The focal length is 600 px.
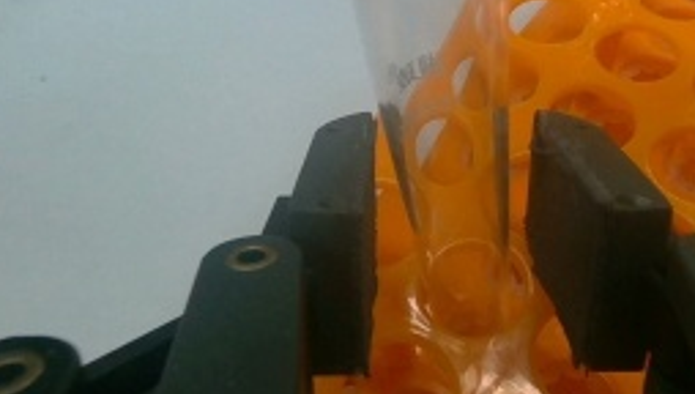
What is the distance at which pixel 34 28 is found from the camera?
252 millimetres

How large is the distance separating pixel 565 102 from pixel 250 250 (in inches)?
3.21

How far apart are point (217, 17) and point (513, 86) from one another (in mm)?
146

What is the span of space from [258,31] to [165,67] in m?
0.036

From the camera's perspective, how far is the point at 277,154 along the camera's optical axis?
0.192 metres

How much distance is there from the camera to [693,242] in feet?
0.226

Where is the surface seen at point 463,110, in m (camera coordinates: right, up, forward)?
(0.015, 0.011, 0.077)

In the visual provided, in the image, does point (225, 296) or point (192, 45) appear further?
point (192, 45)

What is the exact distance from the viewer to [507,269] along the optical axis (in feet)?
0.306

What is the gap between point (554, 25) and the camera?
0.137 meters

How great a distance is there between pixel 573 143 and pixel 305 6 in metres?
0.168

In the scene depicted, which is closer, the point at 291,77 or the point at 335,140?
the point at 335,140

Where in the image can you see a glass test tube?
(441, 75)

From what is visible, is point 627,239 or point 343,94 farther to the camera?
point 343,94

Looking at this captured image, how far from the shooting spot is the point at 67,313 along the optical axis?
6.84 inches

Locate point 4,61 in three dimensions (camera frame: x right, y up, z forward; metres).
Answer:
(-0.133, 0.053, 0.244)

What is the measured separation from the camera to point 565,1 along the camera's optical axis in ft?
0.456

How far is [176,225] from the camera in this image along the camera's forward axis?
0.183 m
